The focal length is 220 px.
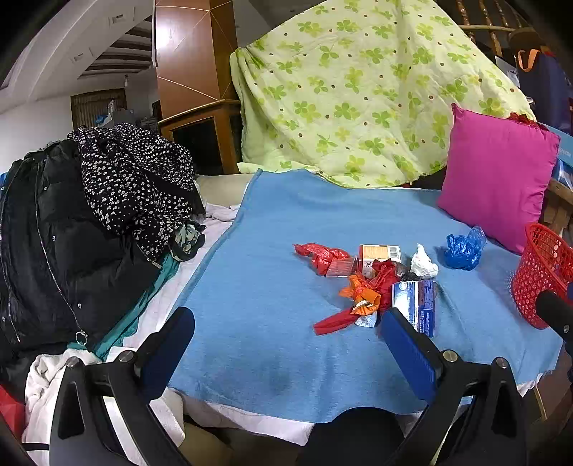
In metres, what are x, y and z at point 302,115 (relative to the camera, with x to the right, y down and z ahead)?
(0.080, -0.649, 0.960)

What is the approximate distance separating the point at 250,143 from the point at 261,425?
3.896 ft

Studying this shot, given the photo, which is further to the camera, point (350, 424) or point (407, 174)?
point (407, 174)

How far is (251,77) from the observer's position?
88.0 centimetres

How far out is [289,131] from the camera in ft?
3.031

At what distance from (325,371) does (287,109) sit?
3.560 ft

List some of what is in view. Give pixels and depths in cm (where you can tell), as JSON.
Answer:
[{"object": "black jacket", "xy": [53, 251]}, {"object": "green clover-print quilt", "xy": [358, 93], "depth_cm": 87.3}, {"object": "blue-and-white packet", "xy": [415, 304], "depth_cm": 25.9}, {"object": "crumpled white tissue", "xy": [423, 262], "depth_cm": 35.9}, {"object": "pink cushion", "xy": [497, 172]}, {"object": "spotted garment", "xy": [136, 179], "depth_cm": 50.7}]

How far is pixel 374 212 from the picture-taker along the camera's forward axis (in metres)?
0.639

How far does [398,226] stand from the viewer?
1.797 ft

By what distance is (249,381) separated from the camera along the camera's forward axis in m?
0.267

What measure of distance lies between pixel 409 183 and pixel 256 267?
852 millimetres

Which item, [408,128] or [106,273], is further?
[408,128]

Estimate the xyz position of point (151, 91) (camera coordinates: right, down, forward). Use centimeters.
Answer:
(-304.2, -348.6, 334.9)

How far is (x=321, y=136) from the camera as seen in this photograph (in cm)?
95.1

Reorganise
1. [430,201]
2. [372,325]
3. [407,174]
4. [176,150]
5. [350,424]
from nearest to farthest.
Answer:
[350,424]
[372,325]
[430,201]
[176,150]
[407,174]

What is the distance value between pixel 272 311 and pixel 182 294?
0.202 metres

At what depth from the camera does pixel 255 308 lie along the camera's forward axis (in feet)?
1.252

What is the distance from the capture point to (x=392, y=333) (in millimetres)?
92
